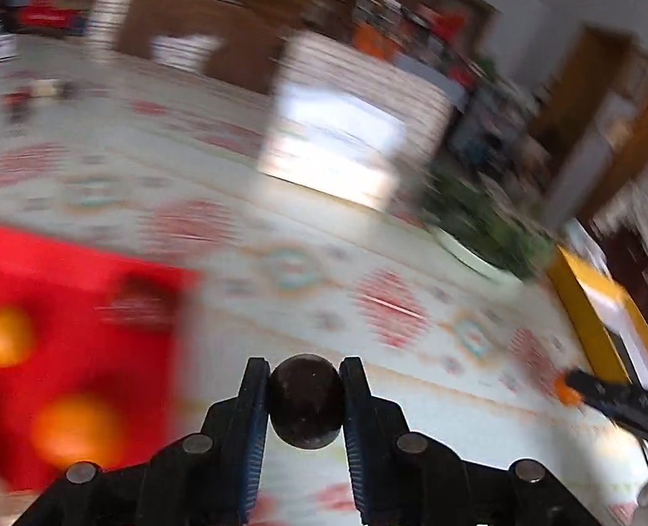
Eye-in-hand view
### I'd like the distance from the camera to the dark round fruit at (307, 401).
10.4 cm.

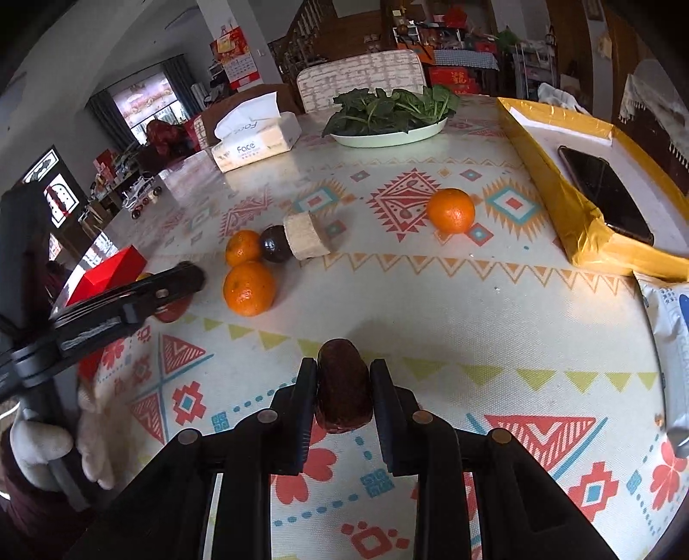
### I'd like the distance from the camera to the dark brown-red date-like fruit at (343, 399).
10.0 cm.

